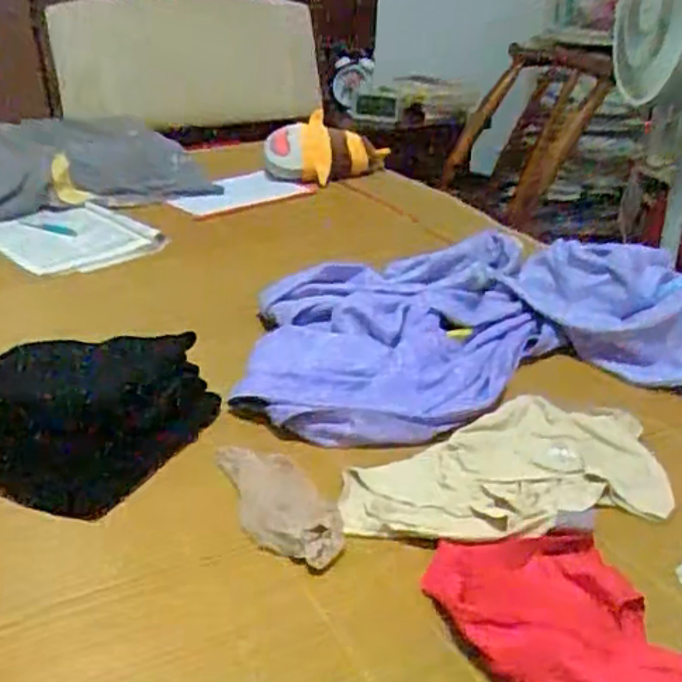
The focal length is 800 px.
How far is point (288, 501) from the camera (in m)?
0.703
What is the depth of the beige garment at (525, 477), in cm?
74.0
